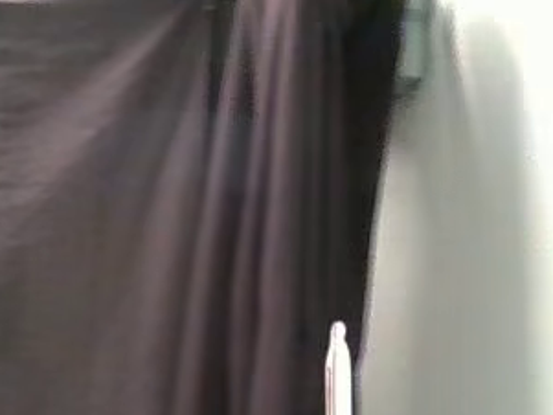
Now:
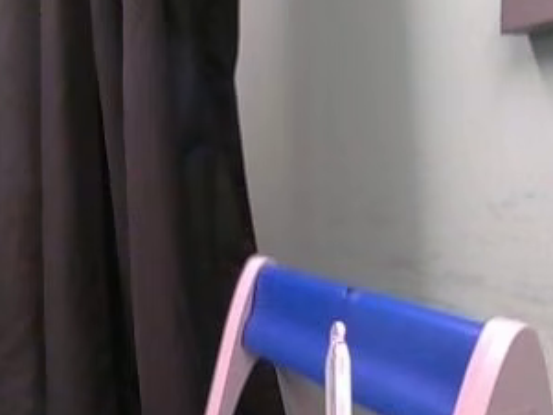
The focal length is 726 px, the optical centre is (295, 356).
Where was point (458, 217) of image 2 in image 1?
out of view
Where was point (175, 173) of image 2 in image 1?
out of view
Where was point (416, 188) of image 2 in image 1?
out of view
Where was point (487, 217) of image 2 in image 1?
out of view
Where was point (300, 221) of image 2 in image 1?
out of view
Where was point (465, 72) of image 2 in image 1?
out of view
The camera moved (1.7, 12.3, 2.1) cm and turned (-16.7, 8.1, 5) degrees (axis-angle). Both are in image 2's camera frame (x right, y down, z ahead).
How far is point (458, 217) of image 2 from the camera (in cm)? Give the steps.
Same point in image 1: out of view, so can't triangulate
Depth by eye ~ 91.9 cm
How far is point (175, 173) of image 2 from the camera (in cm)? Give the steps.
Same point in image 1: out of view, so can't triangulate
Depth by eye ~ 95.2 cm
